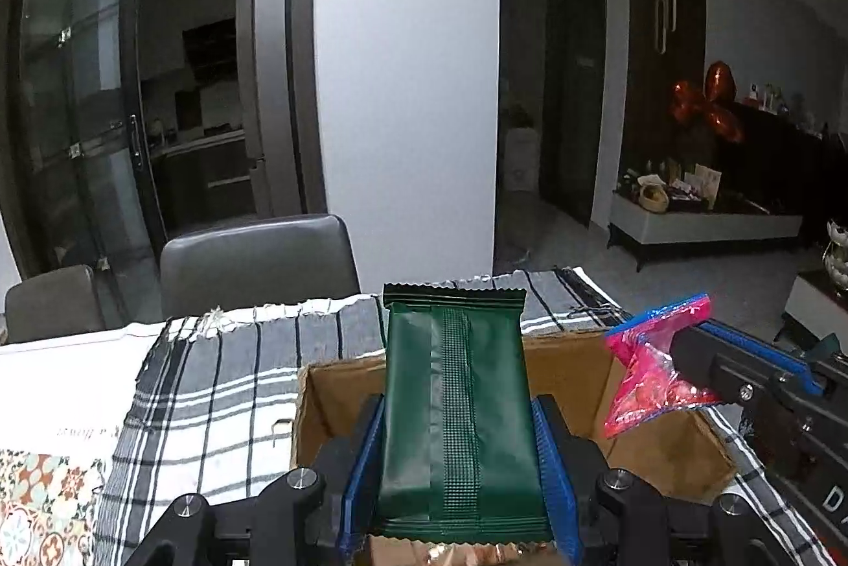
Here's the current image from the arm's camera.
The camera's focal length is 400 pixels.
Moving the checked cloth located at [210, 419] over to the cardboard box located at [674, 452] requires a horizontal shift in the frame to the right.
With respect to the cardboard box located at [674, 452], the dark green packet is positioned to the left in the frame.
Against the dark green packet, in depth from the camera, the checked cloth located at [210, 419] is farther.
